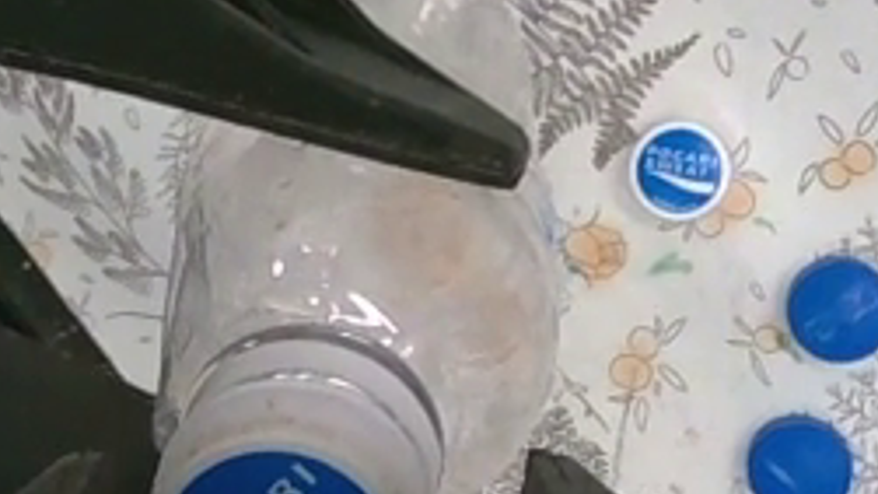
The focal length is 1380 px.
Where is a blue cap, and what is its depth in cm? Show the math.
Position in the image: (799, 457)
Opposite edges: (746, 469), (851, 469)
Size in pixels = 851 - 746 = 105 px
Actual size ~ 2.9 cm
Distance from the camera = focal length * actual size / size in pixels = 1380 * 2.9 / 105 = 38.1 cm
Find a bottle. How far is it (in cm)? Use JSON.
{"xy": [365, 310], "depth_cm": 16.8}
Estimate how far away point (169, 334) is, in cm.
19.2
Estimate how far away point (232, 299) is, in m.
0.176
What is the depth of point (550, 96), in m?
0.424
